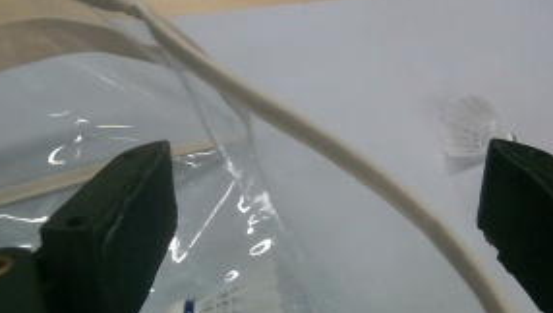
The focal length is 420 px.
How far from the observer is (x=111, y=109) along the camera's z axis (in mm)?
337

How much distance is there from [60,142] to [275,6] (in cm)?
23.9

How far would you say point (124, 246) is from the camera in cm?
7.4

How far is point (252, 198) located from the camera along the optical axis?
341 mm

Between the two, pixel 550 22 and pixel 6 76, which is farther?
pixel 550 22

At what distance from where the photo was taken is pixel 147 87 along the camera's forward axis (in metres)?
0.353

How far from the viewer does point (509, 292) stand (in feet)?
1.221

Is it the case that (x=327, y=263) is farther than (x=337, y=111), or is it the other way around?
(x=337, y=111)

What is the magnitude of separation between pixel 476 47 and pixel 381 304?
32.6 cm

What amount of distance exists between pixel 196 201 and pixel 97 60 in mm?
145

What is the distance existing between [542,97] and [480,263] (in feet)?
0.788

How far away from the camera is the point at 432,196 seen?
1.277 feet

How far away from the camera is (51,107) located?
326 millimetres

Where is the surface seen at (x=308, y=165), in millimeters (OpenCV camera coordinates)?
(28, 7, 366)

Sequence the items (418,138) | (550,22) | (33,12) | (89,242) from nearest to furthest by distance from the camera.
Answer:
(89,242), (33,12), (418,138), (550,22)

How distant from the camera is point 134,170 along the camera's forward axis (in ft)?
0.277

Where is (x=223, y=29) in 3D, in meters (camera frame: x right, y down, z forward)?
(-0.050, -0.120, 0.395)
